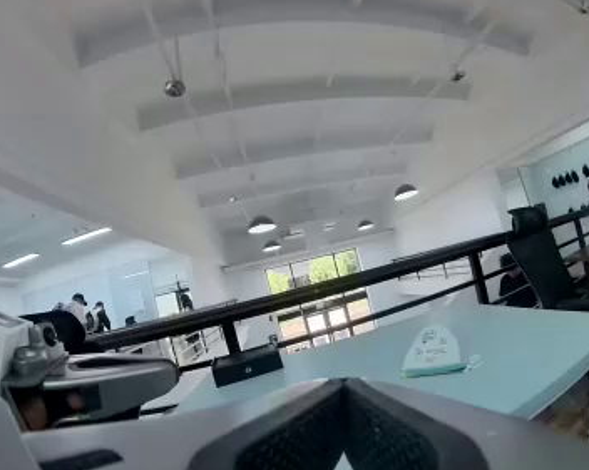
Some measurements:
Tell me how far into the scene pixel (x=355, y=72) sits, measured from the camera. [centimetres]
365 centimetres.
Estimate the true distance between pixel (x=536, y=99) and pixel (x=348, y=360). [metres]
5.00 metres.
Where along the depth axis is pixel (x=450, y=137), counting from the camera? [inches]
195 inches.
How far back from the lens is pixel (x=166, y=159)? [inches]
182 inches.
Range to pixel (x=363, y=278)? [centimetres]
119 centimetres.
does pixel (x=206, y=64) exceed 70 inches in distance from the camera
Yes.
